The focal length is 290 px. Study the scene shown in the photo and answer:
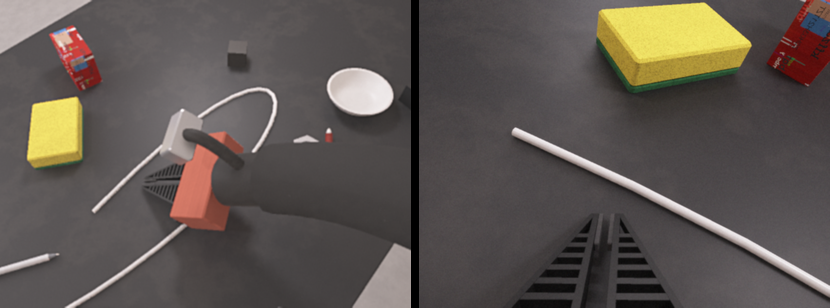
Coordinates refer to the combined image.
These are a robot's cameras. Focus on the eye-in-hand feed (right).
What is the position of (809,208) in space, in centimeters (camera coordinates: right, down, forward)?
(11.4, 3.4, 17.9)

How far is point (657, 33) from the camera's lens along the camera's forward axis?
0.727 ft

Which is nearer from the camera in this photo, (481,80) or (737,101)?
(481,80)

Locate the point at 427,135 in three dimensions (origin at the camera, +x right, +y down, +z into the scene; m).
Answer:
(-0.113, -0.011, 0.167)

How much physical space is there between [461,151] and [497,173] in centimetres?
2.6

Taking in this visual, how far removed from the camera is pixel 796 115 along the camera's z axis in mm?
234

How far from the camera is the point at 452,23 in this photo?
236mm

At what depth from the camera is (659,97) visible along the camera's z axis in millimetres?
221

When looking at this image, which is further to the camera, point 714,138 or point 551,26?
point 551,26

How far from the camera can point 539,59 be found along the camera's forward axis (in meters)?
0.226

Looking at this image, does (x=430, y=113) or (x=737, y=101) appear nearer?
(x=430, y=113)

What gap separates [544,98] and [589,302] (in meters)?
0.133

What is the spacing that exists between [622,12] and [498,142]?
0.143 metres

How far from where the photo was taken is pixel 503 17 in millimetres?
253

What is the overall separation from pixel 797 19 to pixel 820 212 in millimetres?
162

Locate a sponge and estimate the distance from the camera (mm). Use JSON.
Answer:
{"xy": [669, 45], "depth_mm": 213}

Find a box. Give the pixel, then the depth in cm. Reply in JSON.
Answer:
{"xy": [805, 44], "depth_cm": 24.6}

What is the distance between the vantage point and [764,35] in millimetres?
313

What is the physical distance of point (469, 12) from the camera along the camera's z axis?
0.249m
